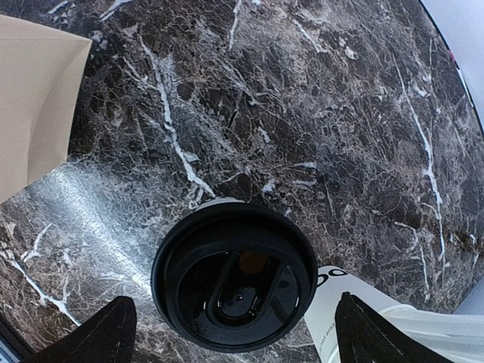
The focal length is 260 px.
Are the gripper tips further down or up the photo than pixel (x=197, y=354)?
up
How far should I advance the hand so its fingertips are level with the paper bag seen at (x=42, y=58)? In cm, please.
7.1 centimetres
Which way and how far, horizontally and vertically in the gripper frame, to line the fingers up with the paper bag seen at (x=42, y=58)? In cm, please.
left by 11.5 centimetres and up by 10.5 centimetres
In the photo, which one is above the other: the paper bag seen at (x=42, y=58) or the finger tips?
the paper bag seen at (x=42, y=58)
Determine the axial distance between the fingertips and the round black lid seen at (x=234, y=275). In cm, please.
2.2 centimetres
